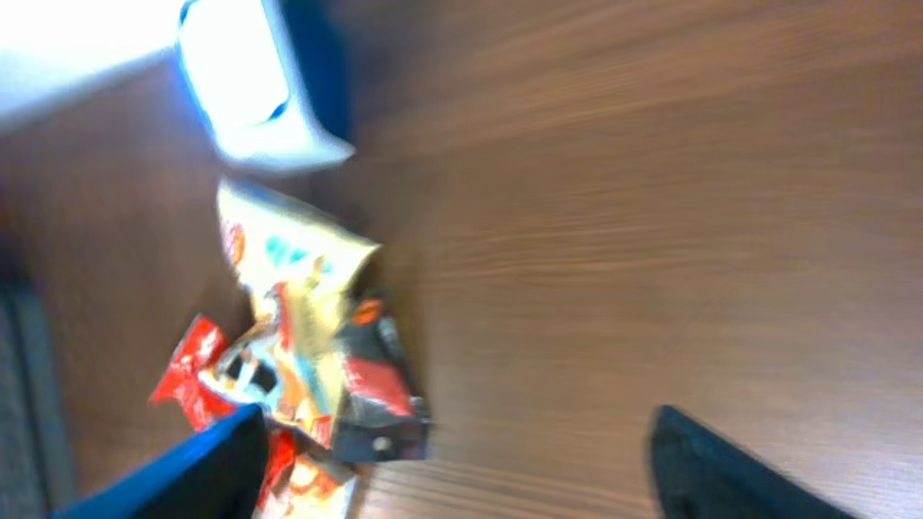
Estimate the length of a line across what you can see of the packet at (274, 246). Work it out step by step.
Real size ≈ 10.5 cm
Edge pixels: (220, 226), (354, 276)
Apparent size = √((354 − 220)² + (276 − 226)²) = 143 px
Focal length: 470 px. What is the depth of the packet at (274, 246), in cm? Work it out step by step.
Distance = focal length × real size ÷ apparent size = 470 × 10.5 ÷ 143 = 34.5 cm
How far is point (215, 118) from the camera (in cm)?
35.0
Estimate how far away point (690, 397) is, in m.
0.283
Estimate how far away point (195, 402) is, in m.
0.422
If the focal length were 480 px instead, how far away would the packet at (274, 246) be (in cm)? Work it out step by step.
Distance = focal length × real size ÷ apparent size = 480 × 10.5 ÷ 143 = 35.2 cm
